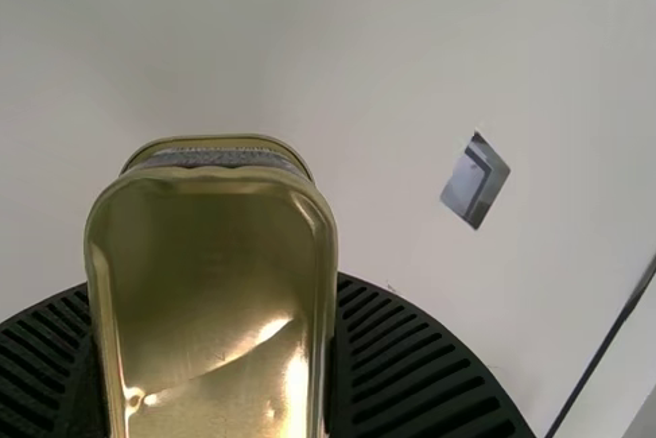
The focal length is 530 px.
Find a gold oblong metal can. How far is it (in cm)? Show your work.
Position in the image: (212, 233)
Edges: (100, 349), (329, 342)
Size in pixels = √((329 − 100)² + (349 − 342)²) = 229 px
Physical size ≈ 4.6 cm
Distance from the camera = focal length × physical size ÷ size in pixels = 530 × 4.6 ÷ 229 = 10.6 cm
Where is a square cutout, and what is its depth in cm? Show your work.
Position in the image: (478, 178)
Edges: (457, 213), (494, 149)
Size in pixels = √((494 − 457)² + (213 − 149)²) = 74 px
Physical size ≈ 5.2 cm
Distance from the camera = focal length × physical size ÷ size in pixels = 530 × 5.2 ÷ 74 = 37.2 cm
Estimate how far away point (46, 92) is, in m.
0.20
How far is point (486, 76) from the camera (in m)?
0.33
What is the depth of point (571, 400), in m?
0.64
